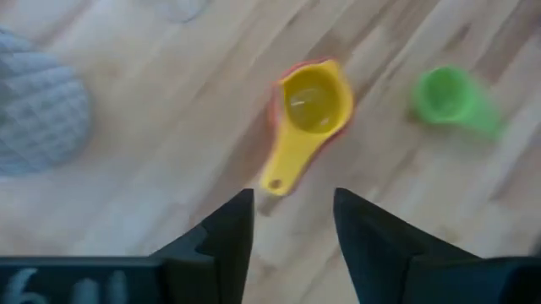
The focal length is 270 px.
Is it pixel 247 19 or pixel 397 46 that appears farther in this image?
pixel 397 46

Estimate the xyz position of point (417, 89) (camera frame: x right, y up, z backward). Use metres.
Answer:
(0.183, 0.083, -0.344)

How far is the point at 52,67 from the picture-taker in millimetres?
245

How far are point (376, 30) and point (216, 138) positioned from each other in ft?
0.798

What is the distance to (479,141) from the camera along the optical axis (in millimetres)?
362

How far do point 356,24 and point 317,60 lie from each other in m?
0.071

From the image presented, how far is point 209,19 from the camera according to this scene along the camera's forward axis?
1.053 feet

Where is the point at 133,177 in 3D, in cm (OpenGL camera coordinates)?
(-15.6, -2.6, -30.7)

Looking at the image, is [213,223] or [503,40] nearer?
[213,223]

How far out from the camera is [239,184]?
322 mm

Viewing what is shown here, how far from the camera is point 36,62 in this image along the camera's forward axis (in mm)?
223

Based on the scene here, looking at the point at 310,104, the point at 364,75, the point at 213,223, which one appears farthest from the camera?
the point at 364,75

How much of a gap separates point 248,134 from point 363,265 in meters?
0.256

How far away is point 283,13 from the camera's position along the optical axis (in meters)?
0.332

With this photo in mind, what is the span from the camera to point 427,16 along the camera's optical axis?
35.7cm

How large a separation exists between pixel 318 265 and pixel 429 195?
170mm

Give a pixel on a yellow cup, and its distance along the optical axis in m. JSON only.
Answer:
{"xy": [310, 108], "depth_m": 0.296}

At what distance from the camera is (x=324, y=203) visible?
0.334 meters
